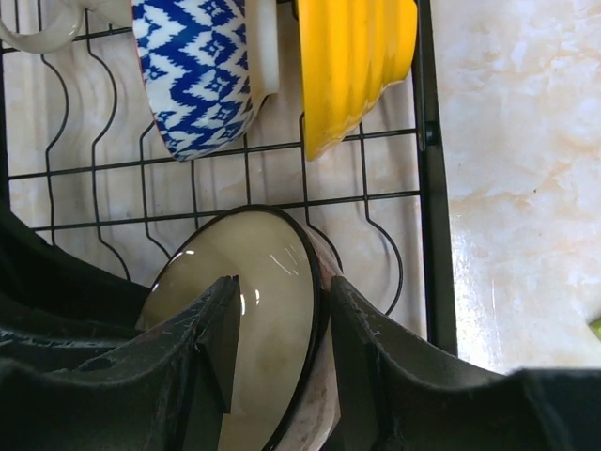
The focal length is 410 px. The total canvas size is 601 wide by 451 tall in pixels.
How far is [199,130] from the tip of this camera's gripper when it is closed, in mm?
89

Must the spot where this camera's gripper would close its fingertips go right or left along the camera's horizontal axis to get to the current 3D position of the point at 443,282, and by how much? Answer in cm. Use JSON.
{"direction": "right", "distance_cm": 7.9}

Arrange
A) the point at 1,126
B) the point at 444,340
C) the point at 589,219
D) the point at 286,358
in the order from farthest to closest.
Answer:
the point at 1,126 → the point at 589,219 → the point at 444,340 → the point at 286,358

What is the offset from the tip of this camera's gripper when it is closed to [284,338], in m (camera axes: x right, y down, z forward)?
(0.001, 0.023, 0.009)

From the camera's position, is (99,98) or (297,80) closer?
(297,80)

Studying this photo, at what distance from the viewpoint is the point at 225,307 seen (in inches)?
4.39

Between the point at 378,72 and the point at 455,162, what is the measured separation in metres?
0.11

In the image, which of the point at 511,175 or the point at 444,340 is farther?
the point at 511,175

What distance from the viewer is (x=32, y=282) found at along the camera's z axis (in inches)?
7.53

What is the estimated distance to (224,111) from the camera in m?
0.19

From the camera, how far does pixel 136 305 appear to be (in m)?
0.22

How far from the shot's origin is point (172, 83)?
0.17m

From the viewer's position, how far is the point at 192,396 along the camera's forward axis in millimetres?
77

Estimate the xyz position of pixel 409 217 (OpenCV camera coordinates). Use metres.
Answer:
(0.069, -0.005, 0.259)

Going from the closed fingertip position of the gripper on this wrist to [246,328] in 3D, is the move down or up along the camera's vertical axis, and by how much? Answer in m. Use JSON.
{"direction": "down", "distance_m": 0.022}

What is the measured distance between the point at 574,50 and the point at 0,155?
37.5cm

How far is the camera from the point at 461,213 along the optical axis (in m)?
0.25

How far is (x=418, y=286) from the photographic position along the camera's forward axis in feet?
0.84

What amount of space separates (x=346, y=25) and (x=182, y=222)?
0.593ft

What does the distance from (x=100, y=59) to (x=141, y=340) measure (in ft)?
0.91

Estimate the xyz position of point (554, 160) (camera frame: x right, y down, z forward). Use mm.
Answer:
(153, -39, 246)

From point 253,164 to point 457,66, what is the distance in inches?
5.69

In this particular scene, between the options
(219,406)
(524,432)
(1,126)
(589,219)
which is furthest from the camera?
(1,126)

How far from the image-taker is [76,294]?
0.20 m

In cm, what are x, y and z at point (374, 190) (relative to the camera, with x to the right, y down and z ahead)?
(4.7, -2.3, 26.2)

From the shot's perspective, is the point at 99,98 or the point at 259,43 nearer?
the point at 259,43

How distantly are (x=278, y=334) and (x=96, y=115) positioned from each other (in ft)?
0.76
